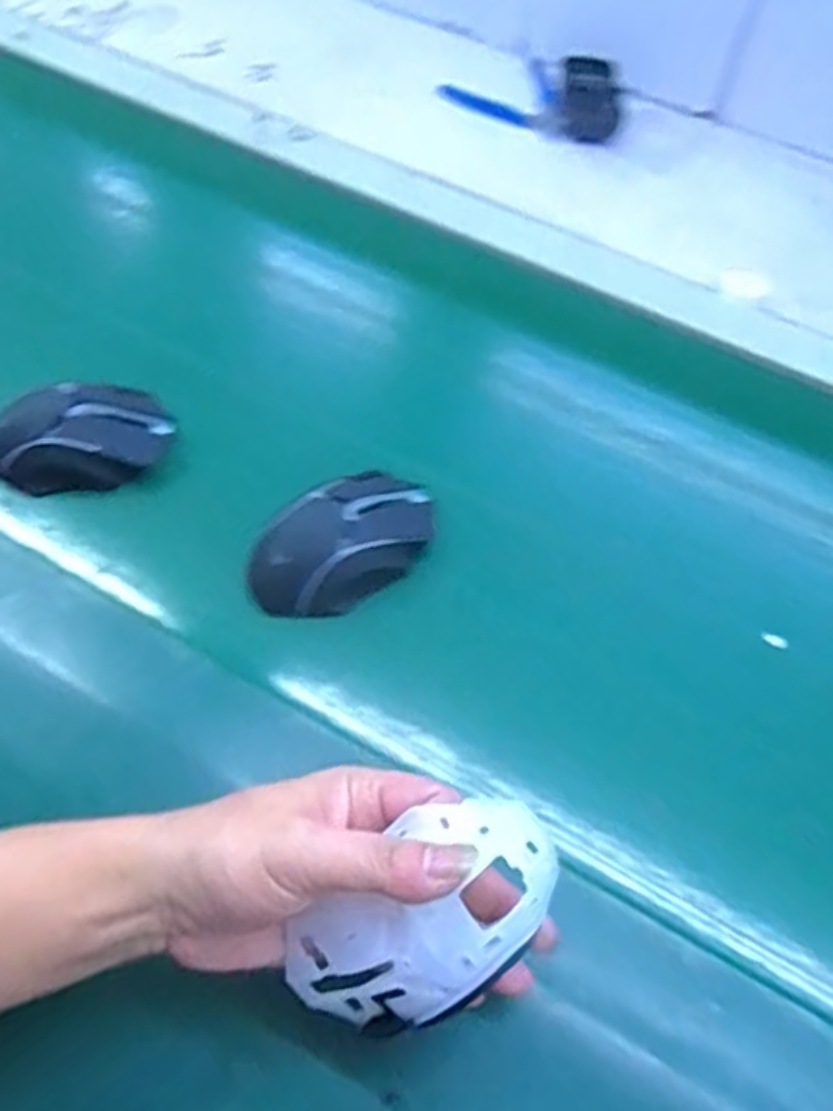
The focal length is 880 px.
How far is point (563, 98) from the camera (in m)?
0.797
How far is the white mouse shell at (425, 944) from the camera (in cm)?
33.7
